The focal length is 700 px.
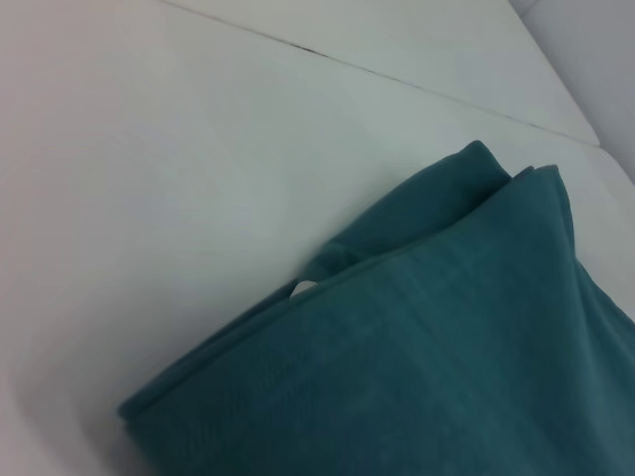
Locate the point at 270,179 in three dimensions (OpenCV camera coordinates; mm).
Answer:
(-20, -26, 303)

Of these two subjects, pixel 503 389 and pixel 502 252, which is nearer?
pixel 503 389

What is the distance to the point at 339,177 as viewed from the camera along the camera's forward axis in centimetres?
34.1

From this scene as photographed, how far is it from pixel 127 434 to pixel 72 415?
15mm

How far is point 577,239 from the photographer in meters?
0.511

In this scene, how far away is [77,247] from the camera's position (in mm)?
215

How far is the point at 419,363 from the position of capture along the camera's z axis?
0.709ft

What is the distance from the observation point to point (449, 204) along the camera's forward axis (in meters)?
0.319

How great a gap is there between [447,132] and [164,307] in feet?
0.968

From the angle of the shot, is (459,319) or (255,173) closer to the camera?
(459,319)

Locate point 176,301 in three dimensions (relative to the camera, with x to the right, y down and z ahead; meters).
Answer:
(-0.046, 0.021, 0.228)

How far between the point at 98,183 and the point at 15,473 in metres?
0.103

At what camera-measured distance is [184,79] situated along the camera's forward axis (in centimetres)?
30.4

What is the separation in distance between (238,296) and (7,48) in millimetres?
117

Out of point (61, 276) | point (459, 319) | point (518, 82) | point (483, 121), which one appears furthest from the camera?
point (518, 82)

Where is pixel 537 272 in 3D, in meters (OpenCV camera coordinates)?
(0.086, 0.014, 0.273)

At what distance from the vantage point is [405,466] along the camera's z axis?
0.633ft

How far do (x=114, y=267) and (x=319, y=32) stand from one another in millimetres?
252

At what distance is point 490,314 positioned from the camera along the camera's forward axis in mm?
255

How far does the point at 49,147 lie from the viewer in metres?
0.231

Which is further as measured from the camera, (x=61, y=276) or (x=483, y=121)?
(x=483, y=121)

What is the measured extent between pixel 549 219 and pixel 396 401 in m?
0.127

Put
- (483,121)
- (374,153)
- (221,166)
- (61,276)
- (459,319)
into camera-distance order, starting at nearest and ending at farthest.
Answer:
(61,276), (459,319), (221,166), (374,153), (483,121)
